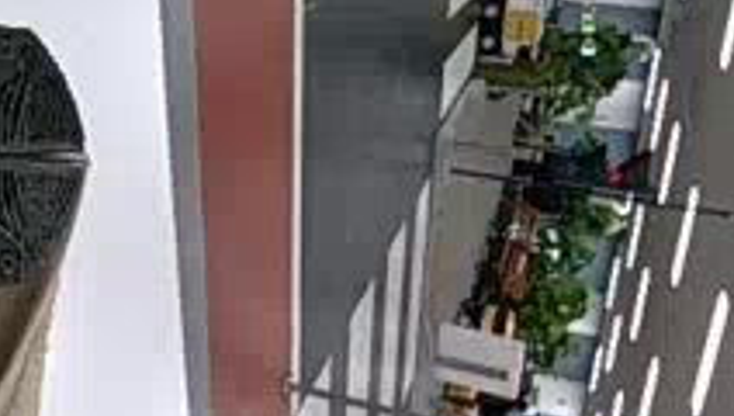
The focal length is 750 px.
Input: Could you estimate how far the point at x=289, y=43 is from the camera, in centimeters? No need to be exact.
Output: I'd say 308 cm.
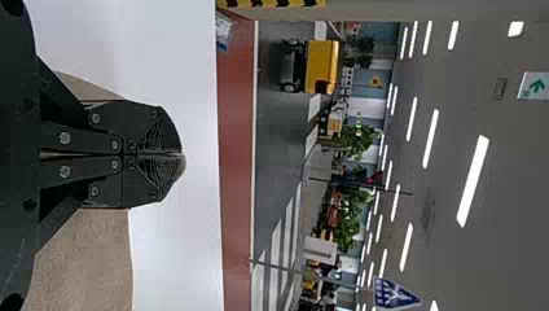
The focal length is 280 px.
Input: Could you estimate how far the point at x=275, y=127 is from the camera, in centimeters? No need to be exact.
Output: I'd say 410 cm.
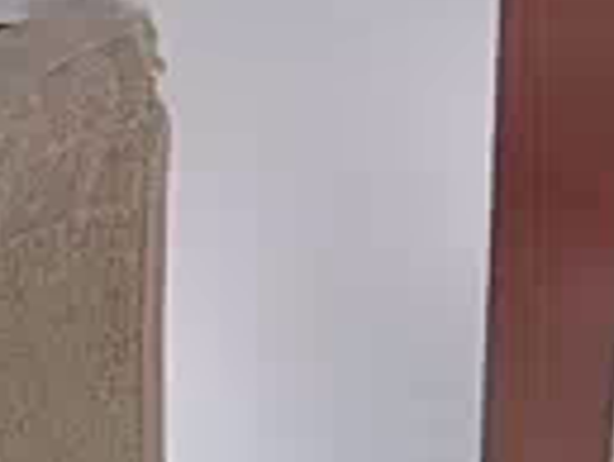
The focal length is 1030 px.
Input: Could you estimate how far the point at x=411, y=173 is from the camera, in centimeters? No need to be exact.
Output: I'd say 44 cm.
